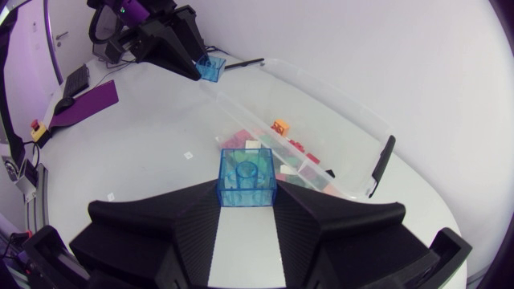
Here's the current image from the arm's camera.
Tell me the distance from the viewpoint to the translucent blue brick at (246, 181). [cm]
About 10.2 cm.
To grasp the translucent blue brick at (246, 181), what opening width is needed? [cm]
Just about 3.2 cm.
